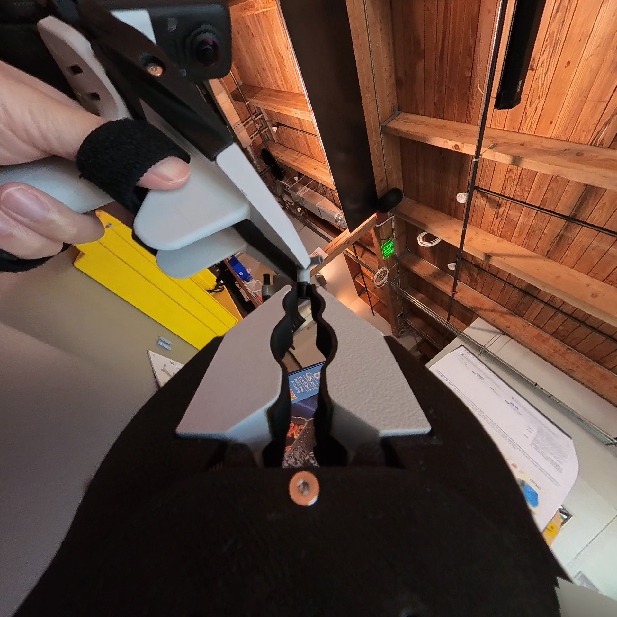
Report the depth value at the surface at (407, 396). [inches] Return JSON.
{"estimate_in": 2.9}
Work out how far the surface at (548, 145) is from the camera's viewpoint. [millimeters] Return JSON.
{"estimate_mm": 2114}
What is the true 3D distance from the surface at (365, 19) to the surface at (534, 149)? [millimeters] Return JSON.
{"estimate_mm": 1915}
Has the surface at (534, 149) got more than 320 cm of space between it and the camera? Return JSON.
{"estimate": false}
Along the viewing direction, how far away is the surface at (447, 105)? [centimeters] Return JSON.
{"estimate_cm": 262.7}
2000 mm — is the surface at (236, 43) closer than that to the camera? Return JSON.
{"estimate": false}
